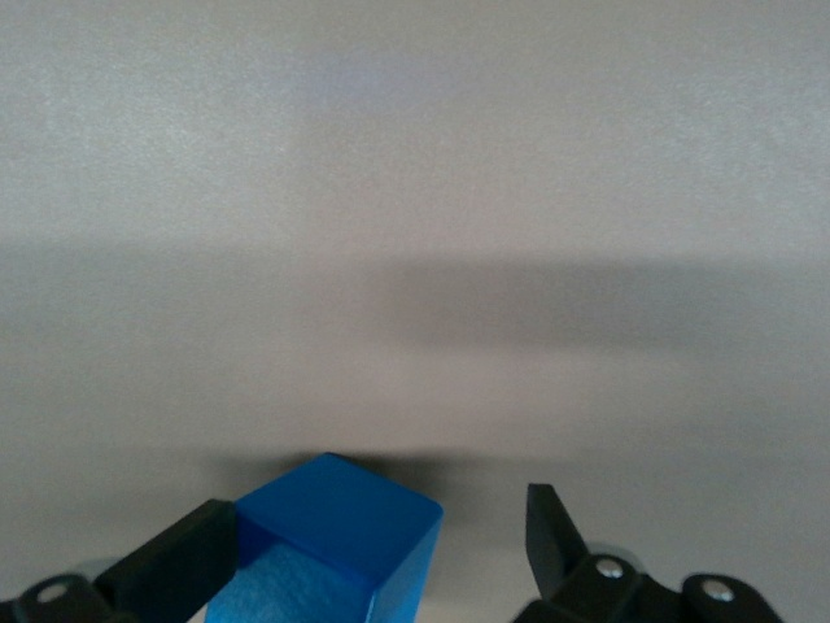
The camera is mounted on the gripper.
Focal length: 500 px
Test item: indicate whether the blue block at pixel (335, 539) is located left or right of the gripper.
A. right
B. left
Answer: B
